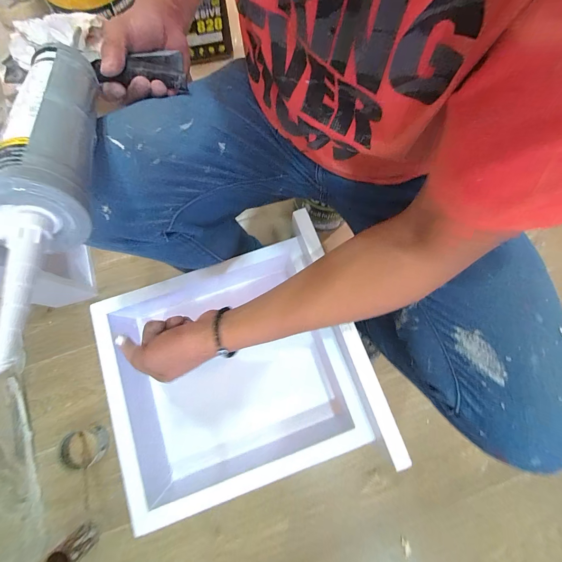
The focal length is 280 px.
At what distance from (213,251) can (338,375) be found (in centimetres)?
24.8

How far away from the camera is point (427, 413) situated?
64.4 centimetres

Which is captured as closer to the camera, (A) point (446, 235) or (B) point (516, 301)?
(A) point (446, 235)

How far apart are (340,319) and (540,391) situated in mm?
184

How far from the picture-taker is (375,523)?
1.952 feet

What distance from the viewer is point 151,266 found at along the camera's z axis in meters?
0.715

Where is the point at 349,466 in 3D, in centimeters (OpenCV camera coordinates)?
(15.5, 42.3, 62.8)

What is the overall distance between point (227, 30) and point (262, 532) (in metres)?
1.341

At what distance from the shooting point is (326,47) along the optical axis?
197 millimetres

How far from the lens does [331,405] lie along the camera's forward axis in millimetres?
449

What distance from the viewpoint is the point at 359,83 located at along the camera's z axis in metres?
0.198

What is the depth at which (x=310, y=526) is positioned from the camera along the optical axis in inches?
23.02

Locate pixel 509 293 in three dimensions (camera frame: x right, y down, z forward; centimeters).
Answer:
(23.3, 1.2, 28.1)

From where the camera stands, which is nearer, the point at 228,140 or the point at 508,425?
the point at 508,425

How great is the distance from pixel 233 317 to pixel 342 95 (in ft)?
0.753

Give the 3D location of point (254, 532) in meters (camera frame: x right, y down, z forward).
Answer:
(-0.058, 0.542, 0.595)

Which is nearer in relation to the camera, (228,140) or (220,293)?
(228,140)

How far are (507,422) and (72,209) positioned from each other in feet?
1.253

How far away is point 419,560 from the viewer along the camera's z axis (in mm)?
589

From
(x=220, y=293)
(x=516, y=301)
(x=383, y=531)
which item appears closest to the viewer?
(x=516, y=301)

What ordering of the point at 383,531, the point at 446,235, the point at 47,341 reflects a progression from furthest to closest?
the point at 47,341 > the point at 383,531 > the point at 446,235

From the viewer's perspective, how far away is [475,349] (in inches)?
10.83

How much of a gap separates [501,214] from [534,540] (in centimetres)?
84.2
